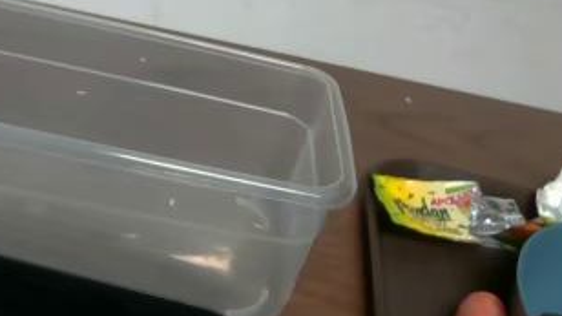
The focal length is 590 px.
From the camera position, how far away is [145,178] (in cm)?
24.9

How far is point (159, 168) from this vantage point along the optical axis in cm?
24.6

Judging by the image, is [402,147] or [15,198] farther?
[402,147]

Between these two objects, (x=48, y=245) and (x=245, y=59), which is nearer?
(x=48, y=245)

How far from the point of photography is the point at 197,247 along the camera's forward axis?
276 millimetres

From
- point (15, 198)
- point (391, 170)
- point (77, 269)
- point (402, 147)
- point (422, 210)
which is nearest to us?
point (15, 198)

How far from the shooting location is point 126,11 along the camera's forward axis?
1.924ft

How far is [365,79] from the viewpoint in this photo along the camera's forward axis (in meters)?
0.613

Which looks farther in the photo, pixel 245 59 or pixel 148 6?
pixel 148 6

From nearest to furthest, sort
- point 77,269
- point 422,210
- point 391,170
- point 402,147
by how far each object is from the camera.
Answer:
point 77,269, point 422,210, point 391,170, point 402,147

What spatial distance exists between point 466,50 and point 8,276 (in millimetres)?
511

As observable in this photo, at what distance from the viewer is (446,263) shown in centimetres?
39.4

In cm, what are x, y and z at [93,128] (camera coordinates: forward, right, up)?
(37.4, -12.1, 1.9)

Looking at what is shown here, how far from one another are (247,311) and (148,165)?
0.344ft

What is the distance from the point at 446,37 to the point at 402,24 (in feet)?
0.159

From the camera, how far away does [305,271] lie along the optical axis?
358 mm

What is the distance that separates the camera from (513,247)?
1.366 feet

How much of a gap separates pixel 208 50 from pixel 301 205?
0.138 meters

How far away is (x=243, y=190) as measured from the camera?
25.3 centimetres

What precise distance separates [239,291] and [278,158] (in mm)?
109

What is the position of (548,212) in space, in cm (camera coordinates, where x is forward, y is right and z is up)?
(45.0, 19.5, -4.0)

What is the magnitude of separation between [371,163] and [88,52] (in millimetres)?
237

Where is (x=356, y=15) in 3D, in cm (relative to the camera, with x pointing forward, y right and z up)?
(59.9, 7.5, 14.4)
